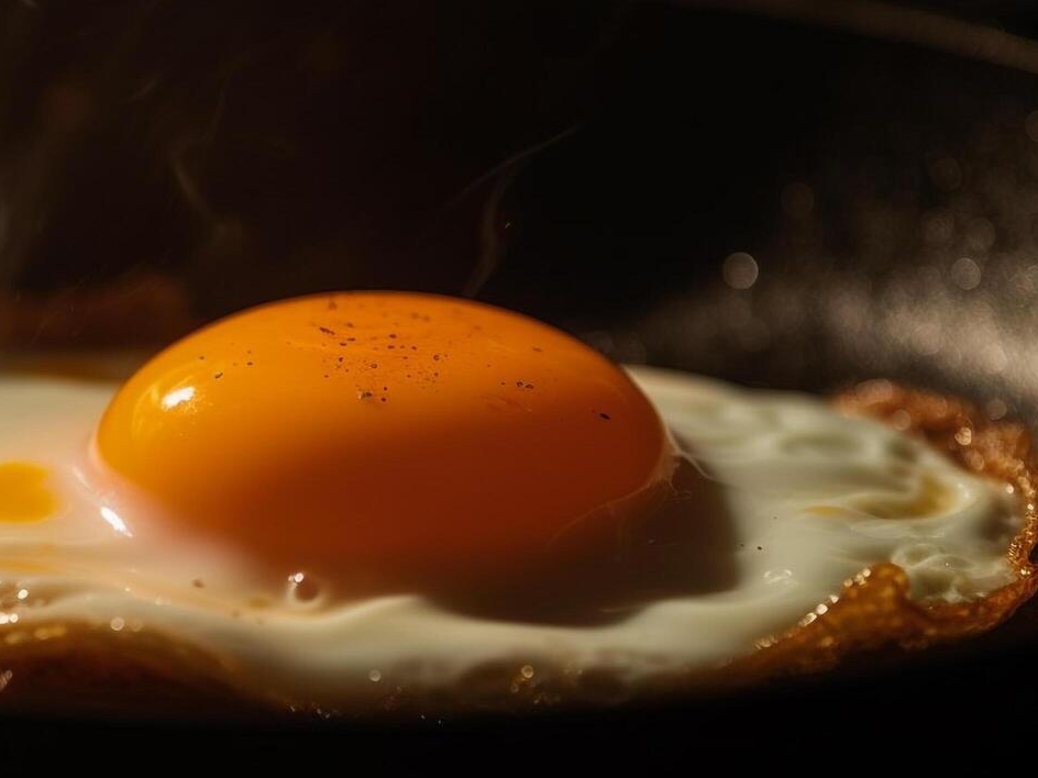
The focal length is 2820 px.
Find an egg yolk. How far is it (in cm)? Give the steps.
Position in the image: (388, 438)
Edge pixels: (106, 422), (672, 456)
Span in the image = √((672 - 106)² + (456 - 422)²) = 567 px
Real span ≈ 4.1 cm
Distance from the camera = focal length × real span / span in the image = 2820 × 4.1 / 567 = 20.4 cm
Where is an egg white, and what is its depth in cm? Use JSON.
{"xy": [315, 633], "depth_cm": 19.0}
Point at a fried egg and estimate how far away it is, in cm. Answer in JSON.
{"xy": [362, 509], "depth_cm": 19.8}
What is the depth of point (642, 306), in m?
0.26
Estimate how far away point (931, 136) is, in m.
0.26
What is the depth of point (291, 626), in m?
0.19
